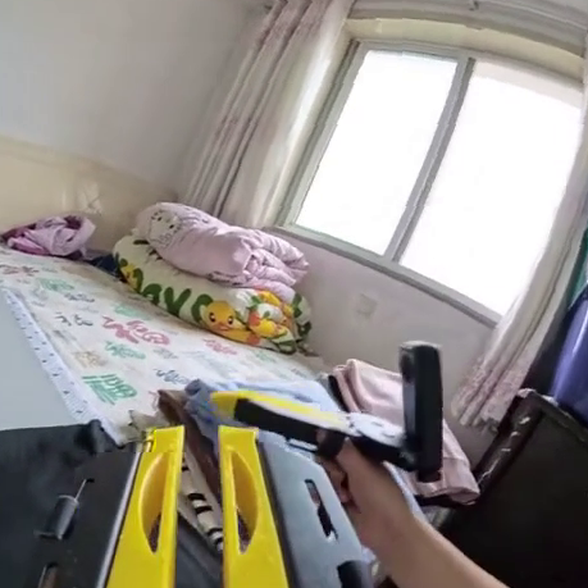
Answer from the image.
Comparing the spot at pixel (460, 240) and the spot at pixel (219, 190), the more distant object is the spot at pixel (219, 190).
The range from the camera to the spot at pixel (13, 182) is 1.85 m.
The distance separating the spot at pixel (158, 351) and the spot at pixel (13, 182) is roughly 1.84 m.
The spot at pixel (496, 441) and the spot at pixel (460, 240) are 1.11 m apart.
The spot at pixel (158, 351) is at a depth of 1.00 m.
